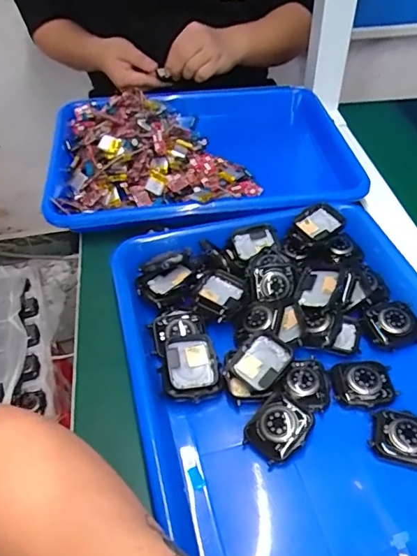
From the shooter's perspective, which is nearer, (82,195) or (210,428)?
(210,428)

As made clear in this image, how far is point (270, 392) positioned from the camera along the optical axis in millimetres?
335

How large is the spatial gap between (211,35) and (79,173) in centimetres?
34.6

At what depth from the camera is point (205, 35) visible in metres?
0.721

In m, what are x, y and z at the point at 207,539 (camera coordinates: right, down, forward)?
(-0.001, 0.159, 0.279)

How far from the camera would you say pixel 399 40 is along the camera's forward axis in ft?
3.799

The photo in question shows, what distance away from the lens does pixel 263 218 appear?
45.3 centimetres

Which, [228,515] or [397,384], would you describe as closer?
[228,515]

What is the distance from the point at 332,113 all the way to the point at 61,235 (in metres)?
1.074

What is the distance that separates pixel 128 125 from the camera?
1.780 feet

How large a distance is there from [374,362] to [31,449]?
9.78 inches

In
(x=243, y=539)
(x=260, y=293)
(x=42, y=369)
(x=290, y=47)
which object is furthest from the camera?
(x=290, y=47)

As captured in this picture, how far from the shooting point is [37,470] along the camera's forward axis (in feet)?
0.858

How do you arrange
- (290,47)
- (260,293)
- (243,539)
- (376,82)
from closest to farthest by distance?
(243,539) < (260,293) < (290,47) < (376,82)

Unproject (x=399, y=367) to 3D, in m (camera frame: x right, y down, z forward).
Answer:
(0.146, 0.068, 0.355)

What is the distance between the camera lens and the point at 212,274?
15.86 inches

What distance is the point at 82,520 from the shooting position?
9.32 inches

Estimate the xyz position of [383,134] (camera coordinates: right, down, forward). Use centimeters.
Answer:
(25.8, -21.1, 70.6)

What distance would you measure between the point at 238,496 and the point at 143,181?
32.4cm

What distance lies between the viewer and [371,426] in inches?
12.81

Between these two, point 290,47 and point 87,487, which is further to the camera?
point 290,47

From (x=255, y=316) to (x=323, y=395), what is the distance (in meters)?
0.081

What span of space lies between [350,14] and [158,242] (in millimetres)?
371
